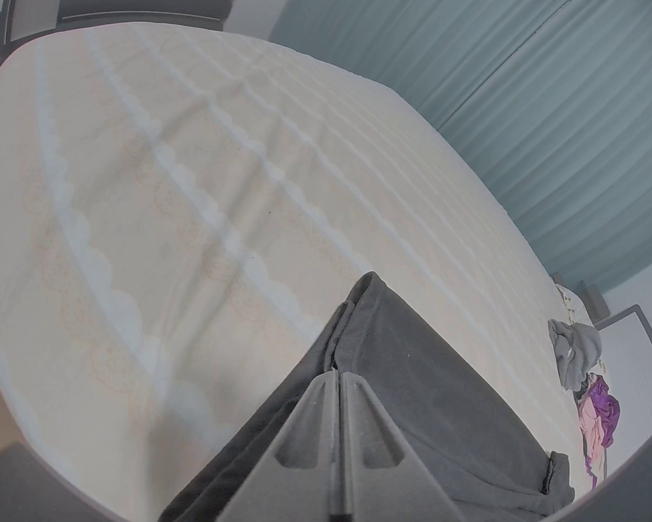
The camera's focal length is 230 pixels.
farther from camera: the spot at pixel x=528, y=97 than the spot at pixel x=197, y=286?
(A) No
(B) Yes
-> B
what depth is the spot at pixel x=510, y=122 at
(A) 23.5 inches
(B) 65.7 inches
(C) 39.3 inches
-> C
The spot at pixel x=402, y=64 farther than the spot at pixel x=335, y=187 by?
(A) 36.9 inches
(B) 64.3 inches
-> A
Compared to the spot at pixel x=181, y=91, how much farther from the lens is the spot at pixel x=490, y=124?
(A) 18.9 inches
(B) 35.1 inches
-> B
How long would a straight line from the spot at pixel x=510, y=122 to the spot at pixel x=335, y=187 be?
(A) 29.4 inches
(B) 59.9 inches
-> B
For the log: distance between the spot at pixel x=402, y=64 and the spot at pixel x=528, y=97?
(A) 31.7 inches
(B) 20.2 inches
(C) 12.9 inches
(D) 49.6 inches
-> A
